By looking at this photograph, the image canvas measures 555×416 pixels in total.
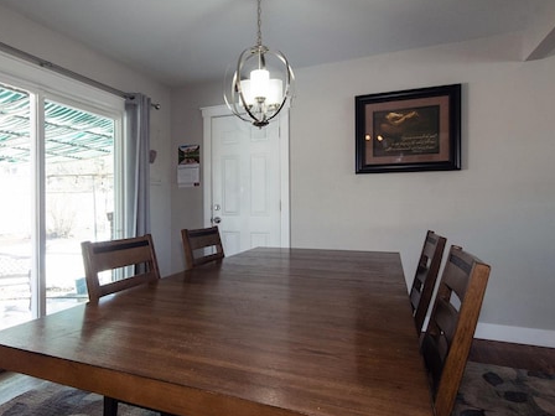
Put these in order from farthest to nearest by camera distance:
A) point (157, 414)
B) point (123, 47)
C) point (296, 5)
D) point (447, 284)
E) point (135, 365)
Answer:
point (123, 47), point (296, 5), point (157, 414), point (447, 284), point (135, 365)

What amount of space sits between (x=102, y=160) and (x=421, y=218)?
9.46 feet

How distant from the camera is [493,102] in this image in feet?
9.90

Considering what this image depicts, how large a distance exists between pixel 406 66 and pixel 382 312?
2681 millimetres

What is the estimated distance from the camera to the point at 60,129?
269 centimetres

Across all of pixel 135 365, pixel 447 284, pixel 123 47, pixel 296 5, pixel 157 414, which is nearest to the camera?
pixel 135 365

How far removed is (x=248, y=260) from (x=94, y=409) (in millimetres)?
1116

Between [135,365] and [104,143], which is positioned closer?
[135,365]

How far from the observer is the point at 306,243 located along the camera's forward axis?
345 cm

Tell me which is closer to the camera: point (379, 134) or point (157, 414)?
point (157, 414)

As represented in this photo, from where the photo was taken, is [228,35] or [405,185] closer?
[228,35]

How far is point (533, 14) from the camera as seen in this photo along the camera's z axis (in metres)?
2.66

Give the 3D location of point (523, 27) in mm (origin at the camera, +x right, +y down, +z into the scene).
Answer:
(1813, -1357, 2867)

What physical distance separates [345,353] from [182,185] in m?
3.35

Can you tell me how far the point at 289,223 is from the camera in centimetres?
350

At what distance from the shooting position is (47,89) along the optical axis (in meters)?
2.40

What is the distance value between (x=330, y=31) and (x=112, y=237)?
2.56m

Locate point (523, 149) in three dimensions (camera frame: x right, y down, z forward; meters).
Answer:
(1.85, -0.46, 2.97)

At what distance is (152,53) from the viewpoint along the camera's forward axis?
2938mm

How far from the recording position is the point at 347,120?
3.34 m

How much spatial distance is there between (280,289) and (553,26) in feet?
8.05

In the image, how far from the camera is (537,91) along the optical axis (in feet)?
9.62

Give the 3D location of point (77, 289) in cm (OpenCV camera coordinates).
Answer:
(-181, 73, 300)
